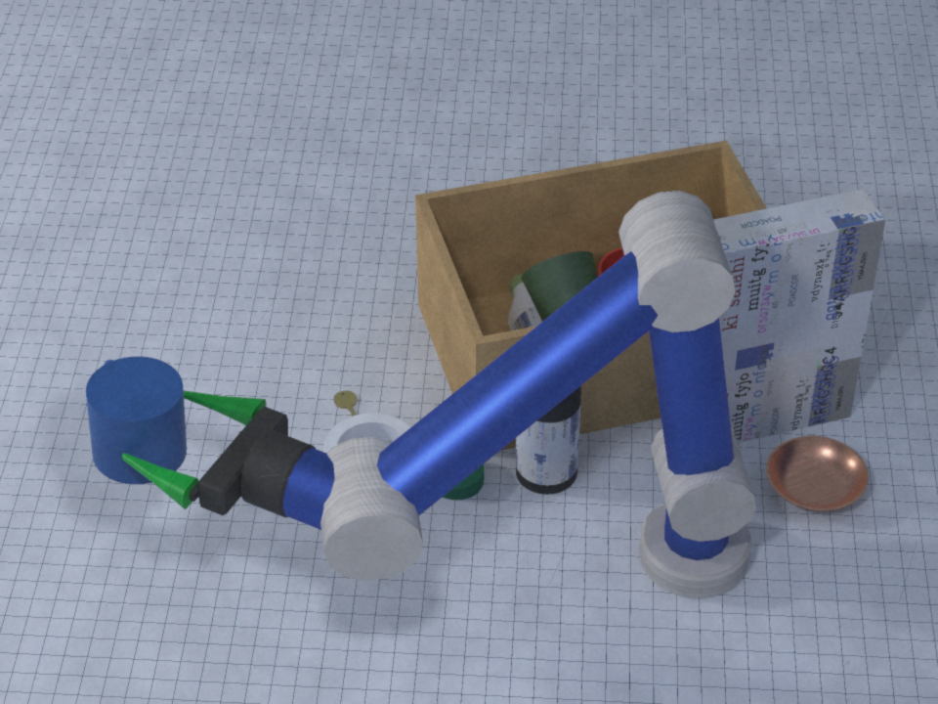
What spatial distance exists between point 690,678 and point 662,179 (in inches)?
25.32

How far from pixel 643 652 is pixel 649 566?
100mm

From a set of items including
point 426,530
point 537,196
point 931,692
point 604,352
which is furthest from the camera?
point 537,196

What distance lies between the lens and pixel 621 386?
2288mm

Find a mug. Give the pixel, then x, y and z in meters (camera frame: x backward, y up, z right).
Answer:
[136,417], at (-1.895, -0.060, -0.306)

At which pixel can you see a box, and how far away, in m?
(797,310), 2.192 m

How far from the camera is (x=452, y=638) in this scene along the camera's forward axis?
6.930 feet

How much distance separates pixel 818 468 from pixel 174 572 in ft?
2.339

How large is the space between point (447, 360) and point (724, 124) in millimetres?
611

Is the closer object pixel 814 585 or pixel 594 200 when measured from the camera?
pixel 814 585

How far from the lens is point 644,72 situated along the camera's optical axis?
9.255 feet

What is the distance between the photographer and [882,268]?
252.7 cm

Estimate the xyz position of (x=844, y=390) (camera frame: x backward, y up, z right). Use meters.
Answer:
(-2.305, -0.043, 0.421)

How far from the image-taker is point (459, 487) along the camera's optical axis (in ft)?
7.345

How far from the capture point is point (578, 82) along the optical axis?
2.805 meters

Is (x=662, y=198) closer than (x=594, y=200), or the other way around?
(x=662, y=198)

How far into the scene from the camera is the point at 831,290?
2188 mm

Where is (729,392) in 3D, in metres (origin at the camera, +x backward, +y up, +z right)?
(-2.249, -0.044, 0.284)

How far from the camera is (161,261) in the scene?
2.539 metres
